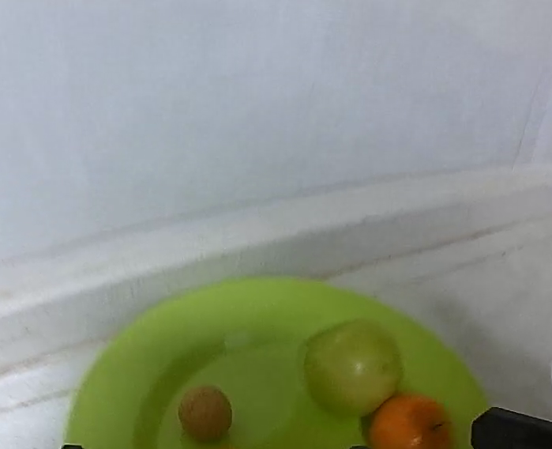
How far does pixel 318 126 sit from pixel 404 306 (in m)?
0.134

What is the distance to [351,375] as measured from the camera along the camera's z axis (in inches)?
8.52

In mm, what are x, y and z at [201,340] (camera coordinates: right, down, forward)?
(-41, 63, 260)

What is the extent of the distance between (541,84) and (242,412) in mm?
376

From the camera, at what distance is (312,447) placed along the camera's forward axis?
0.714 ft

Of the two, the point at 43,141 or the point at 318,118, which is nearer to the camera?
the point at 43,141

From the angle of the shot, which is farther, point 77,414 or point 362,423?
point 362,423

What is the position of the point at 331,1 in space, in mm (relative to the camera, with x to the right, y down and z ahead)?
(33, -125, 249)

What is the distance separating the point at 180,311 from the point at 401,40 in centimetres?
21.5

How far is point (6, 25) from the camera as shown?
0.571 ft

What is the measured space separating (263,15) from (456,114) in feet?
0.590

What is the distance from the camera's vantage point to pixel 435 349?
0.264m

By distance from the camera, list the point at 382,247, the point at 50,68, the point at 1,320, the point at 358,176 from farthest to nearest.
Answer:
the point at 382,247
the point at 358,176
the point at 1,320
the point at 50,68

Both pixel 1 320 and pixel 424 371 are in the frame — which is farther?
pixel 424 371

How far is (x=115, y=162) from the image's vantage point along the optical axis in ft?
0.773

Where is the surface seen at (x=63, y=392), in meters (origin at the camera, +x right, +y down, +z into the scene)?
(-0.115, 0.088, 0.234)

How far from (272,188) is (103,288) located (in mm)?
116

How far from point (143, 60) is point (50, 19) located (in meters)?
0.050

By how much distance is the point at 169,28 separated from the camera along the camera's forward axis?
21.5 centimetres

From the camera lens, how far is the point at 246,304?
282 mm

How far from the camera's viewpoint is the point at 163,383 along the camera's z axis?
23.4 cm

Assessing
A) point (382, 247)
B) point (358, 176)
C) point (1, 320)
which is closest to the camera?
point (1, 320)

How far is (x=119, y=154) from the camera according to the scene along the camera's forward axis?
0.771ft
